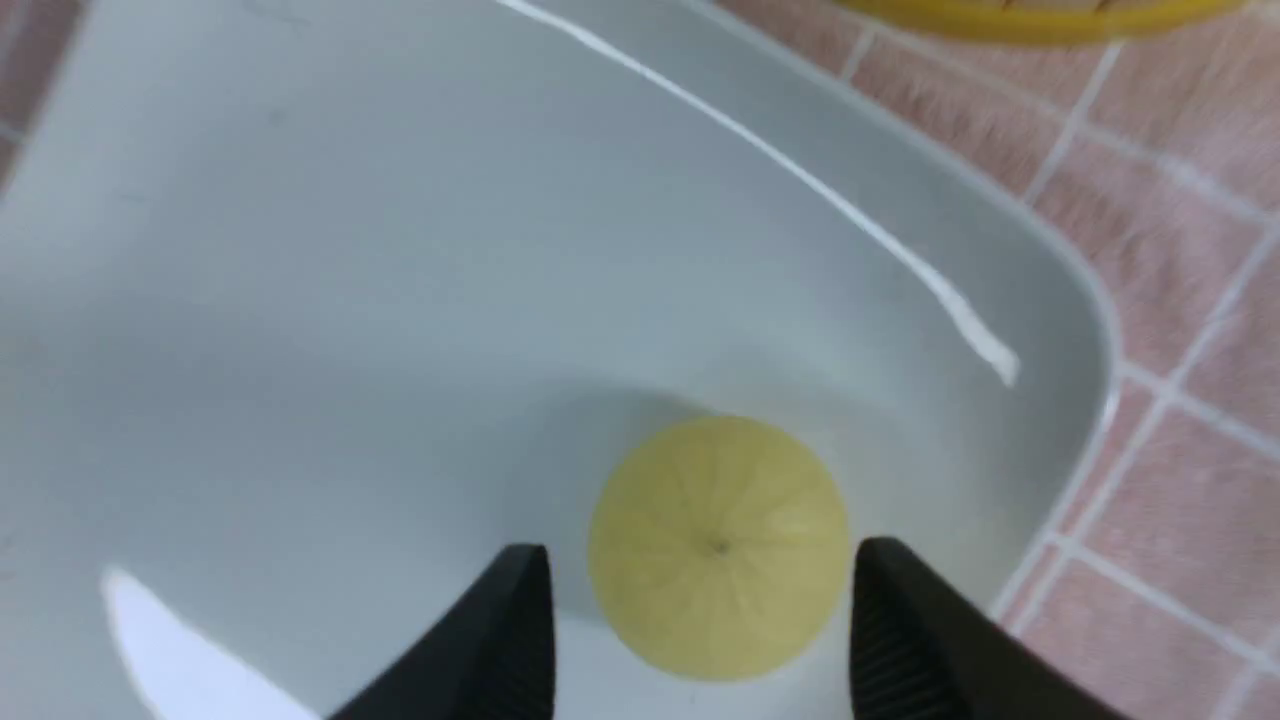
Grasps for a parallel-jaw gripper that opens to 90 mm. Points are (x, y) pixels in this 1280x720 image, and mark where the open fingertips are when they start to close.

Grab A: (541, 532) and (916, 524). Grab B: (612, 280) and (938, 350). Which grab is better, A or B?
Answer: A

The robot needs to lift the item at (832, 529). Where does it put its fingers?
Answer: [[566, 491], [886, 570]]

